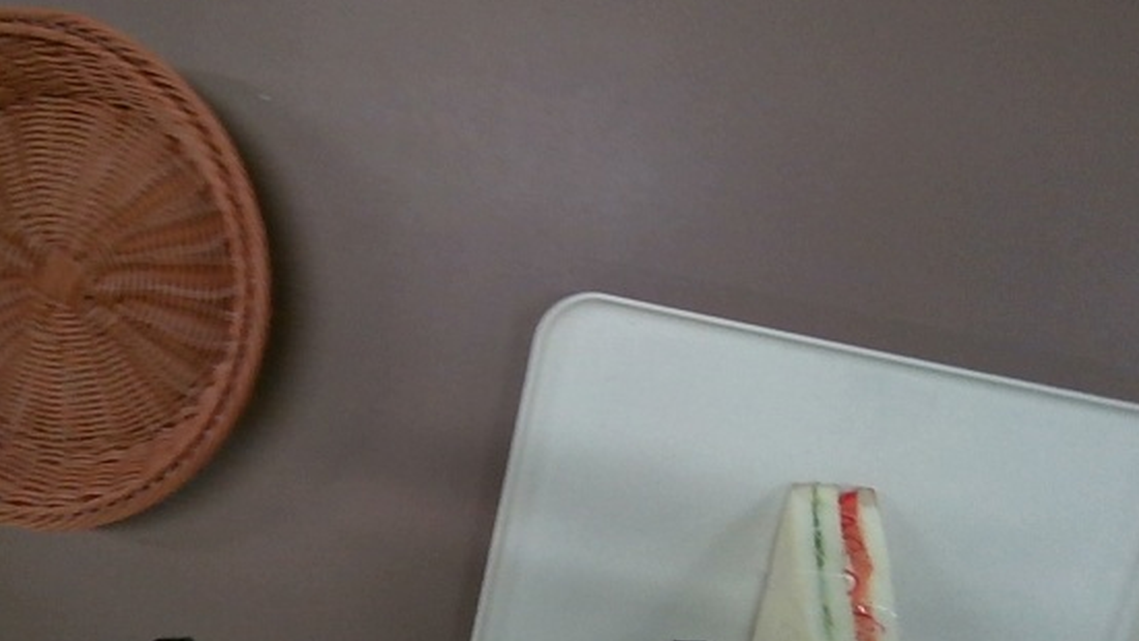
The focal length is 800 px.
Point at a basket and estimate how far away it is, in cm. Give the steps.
Pixel: (50, 253)
Endpoints: (51, 13), (51, 528)
Span in the image = 528 - 13 = 515 px
Real span ≈ 28.6 cm
Distance = focal length * real span / span in the image = 800 * 28.6 / 515 = 44.4 cm
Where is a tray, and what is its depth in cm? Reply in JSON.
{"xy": [670, 424], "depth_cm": 47.4}
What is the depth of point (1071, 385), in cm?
44.8
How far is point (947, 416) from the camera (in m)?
0.457
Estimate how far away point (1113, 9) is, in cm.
42.2
